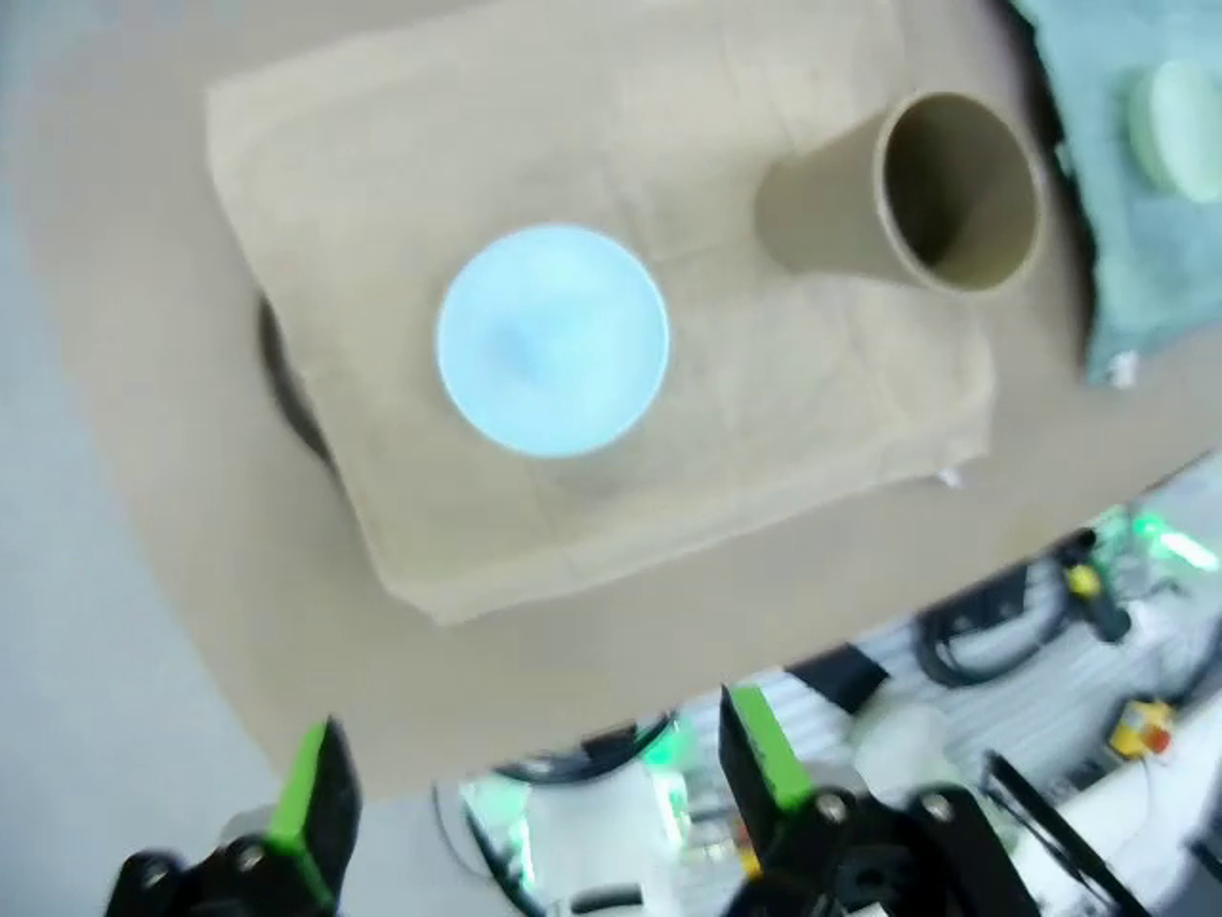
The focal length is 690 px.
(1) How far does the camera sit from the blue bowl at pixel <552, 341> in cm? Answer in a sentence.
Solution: The estimated depth of the blue bowl at pixel <552, 341> from the camera is 34.9 centimeters.
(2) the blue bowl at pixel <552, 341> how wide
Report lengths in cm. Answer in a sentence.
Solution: The width of the blue bowl at pixel <552, 341> is 11.7 centimeters.
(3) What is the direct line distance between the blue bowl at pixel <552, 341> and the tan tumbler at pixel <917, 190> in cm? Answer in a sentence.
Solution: The distance from the blue bowl at pixel <552, 341> to the tan tumbler at pixel <917, 190> is 20.2 centimeters.
